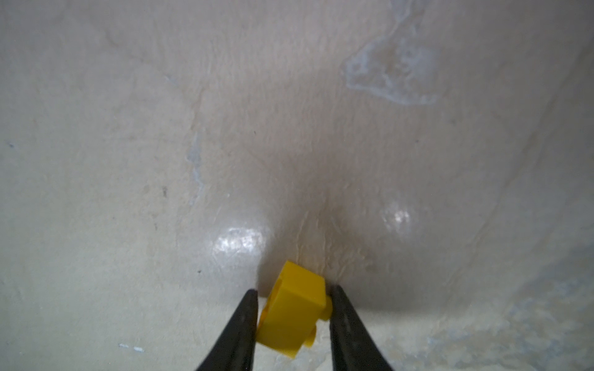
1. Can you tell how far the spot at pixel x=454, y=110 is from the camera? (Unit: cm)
7.3 cm.
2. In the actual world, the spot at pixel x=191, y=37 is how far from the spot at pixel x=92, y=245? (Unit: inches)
4.4 in.
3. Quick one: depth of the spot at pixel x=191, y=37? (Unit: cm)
7.7 cm.
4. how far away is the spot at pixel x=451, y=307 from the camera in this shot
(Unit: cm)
9.3 cm.
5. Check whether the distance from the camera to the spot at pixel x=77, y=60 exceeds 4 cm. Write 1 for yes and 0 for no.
1
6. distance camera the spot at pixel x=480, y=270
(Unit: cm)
8.7 cm.
